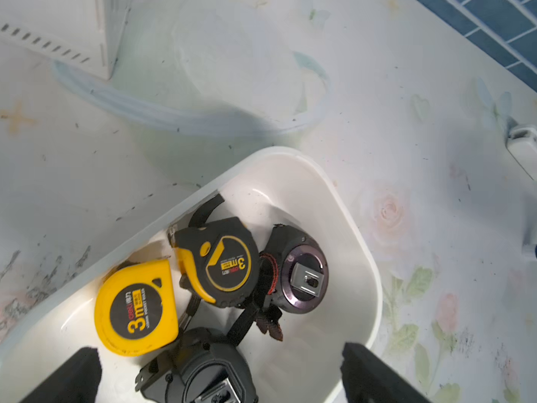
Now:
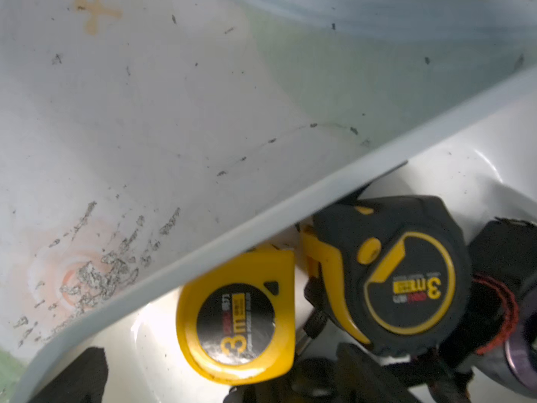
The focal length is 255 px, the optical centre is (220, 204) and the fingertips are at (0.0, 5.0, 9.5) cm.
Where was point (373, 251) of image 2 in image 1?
[207, 248]
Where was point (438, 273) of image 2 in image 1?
[242, 255]
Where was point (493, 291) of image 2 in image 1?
[268, 260]
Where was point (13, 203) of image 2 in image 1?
out of view
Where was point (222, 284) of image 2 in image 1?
[124, 286]
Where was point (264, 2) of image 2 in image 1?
[136, 117]
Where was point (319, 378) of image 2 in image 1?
[194, 334]
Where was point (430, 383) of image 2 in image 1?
[255, 320]
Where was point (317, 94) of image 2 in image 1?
[174, 166]
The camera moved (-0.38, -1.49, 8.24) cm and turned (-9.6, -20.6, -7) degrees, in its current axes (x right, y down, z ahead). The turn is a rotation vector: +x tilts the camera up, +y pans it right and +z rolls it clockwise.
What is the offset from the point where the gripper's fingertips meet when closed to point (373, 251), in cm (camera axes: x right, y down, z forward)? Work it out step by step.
Same point in image 1: (207, 248)
Lens distortion: small
Without the rotation = (207, 248) rotated by (9.6, 20.6, 7) degrees = (298, 209)
Shift in x = 298 - 373 = -75 px
Pixels from centre = 298 - 220 = 78 px
Depth = (focal length * move right - pixels from centre * move ahead) / shift = (255 * (-0.38) - 78 * 8.24) / (-75) = (-96.9 - 642.72) / (-75) = -739.62 / (-75) = 9.9 cm
Right of the camera = (x - centre x) * depth / focal length = (373 - 220) * 9.9 / 255 = 5.9 cm
Down from the camera = (y - centre y) * depth / focal length = (251 - 204) * 9.9 / 255 = 1.8 cm
From the fingertips = (right, down, depth) - fingertips = (5.9, 1.8, 9.9) - (0.0, 5.0, 9.5) = (5.9, -3.2, 0.4) cm
Would the fingertips close on that exact spot? no
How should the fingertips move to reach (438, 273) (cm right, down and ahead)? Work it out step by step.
Same point in image 1: (242, 255)
Lens distortion: small
Without the rotation = (242, 255) rotated by (9.6, 20.6, 7) degrees = (336, 222)
Shift in x = 336 - 438 = -102 px
Pixels from centre = 336 - 220 = 116 px
Depth = (focal length * move right - pixels from centre * move ahead) / shift = (255 * (-0.38) - 116 * 8.24) / (-102) = (-96.9 - 955.84) / (-102) = -1052.74 / (-102) = 10.3 cm
Right of the camera: about 8.9 cm
Down from the camera: about 2.6 cm
From the fingertips = (right, down, depth) - fingertips = (8.9, 2.6, 10.3) - (0.0, 5.0, 9.5) = (8.9, -2.4, 0.8) cm
Would the fingertips close on that exact spot? no
